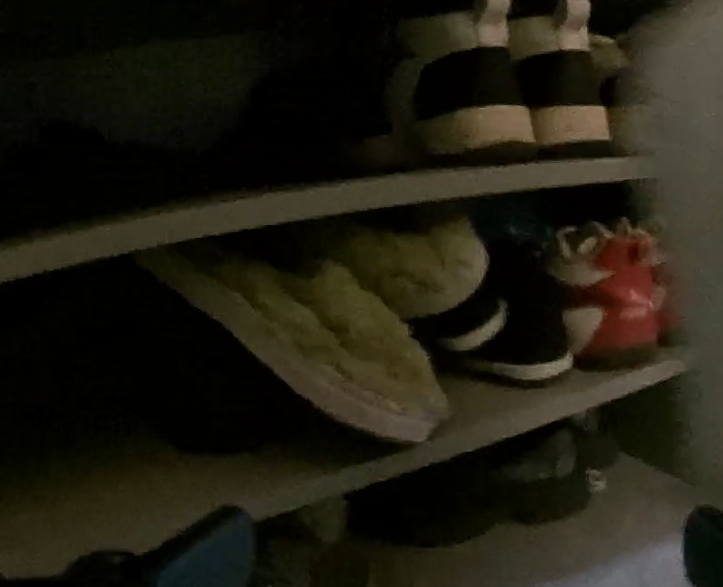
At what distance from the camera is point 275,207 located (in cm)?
37.9

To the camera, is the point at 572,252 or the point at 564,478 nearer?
the point at 572,252

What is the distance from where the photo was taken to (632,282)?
0.52 m

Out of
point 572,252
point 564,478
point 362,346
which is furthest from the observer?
point 564,478

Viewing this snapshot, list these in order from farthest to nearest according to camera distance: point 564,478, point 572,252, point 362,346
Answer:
point 564,478, point 572,252, point 362,346

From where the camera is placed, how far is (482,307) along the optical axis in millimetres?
519

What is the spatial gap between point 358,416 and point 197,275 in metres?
0.13

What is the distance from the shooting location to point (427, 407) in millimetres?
415

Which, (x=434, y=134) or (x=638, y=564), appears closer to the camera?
(x=434, y=134)

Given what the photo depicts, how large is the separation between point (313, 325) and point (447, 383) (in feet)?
0.53

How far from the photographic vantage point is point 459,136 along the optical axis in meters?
0.45

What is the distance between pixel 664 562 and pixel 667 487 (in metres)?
0.15

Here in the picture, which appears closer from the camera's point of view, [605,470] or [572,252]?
[572,252]

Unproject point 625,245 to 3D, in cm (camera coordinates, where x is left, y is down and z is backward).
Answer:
(-21.8, -4.3, -53.0)

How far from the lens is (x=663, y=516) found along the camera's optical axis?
24.50 inches

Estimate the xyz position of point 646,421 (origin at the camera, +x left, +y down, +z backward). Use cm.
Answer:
(-34.6, 15.5, -75.8)

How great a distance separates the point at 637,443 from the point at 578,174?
457mm

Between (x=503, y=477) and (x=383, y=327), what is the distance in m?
0.31

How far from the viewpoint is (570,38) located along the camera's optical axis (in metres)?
0.49

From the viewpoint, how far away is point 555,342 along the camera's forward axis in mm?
523

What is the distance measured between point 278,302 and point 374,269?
0.07 meters

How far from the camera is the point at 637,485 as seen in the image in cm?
69.4

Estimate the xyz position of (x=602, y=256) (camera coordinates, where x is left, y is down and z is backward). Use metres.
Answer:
(-0.199, -0.033, -0.532)
